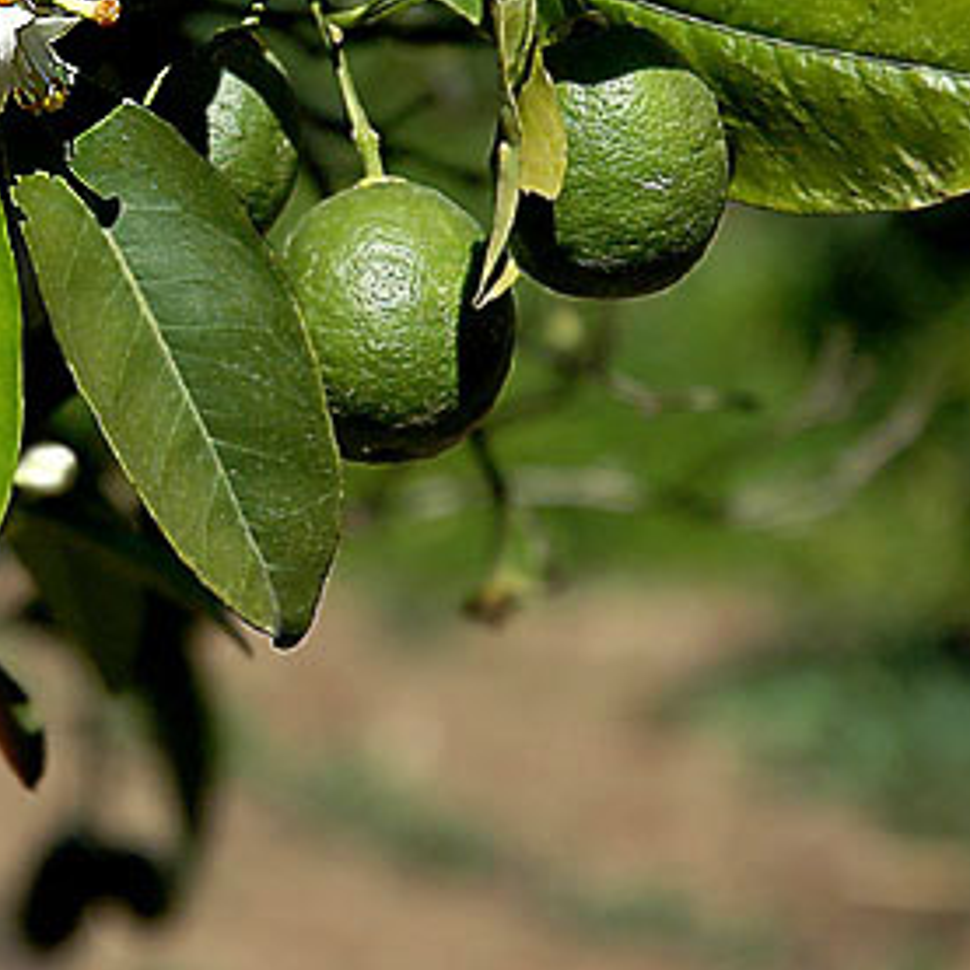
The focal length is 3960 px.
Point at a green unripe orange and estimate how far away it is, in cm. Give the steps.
Location: (397, 316)
Opposite edges: (358, 183), (439, 449)
Size in the image = sqrt((439 - 358)^2 + (449 - 183)^2) = 278 px
Physical size: about 4.7 cm
Depth = focal length * physical size / size in the image = 3960 * 4.7 / 278 = 66.9 cm
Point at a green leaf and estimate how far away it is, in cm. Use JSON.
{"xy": [838, 43], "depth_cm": 66.8}
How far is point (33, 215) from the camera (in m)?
0.661
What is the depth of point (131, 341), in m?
0.654
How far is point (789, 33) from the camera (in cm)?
67.0
